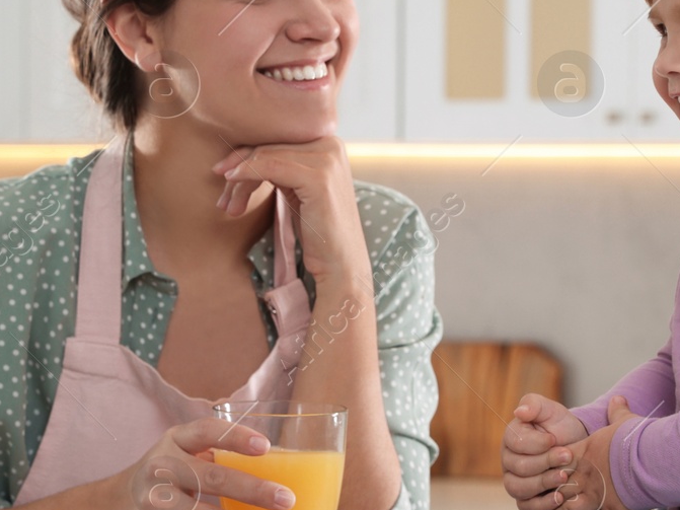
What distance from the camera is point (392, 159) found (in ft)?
10.3

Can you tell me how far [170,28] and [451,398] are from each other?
67.5 inches

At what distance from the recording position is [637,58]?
8.88 ft

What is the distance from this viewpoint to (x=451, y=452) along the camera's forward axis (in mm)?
2996

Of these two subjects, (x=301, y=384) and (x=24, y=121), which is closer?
(x=301, y=384)

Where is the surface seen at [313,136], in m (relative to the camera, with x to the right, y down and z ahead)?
(-0.03, -0.11, 1.41)

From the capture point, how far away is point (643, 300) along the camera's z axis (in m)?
3.05

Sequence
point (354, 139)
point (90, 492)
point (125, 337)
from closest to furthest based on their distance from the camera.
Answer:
1. point (90, 492)
2. point (125, 337)
3. point (354, 139)

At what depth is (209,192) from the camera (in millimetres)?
1478

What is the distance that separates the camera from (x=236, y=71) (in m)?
1.38

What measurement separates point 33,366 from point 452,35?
5.30 ft

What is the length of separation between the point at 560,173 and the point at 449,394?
518 mm

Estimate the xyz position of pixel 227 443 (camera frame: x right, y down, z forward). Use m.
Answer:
(-0.08, 0.13, 1.01)

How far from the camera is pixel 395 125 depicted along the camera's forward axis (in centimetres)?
283

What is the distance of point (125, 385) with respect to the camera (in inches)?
53.1

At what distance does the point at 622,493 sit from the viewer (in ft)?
3.16

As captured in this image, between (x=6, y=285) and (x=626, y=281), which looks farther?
(x=626, y=281)

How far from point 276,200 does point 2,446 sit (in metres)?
0.37

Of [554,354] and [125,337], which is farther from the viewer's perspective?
[554,354]

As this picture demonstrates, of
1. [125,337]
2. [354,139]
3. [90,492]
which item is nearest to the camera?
[90,492]

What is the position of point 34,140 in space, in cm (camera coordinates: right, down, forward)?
(-62, -23, 301)

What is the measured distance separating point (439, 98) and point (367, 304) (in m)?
1.51

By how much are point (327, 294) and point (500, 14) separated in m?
1.55
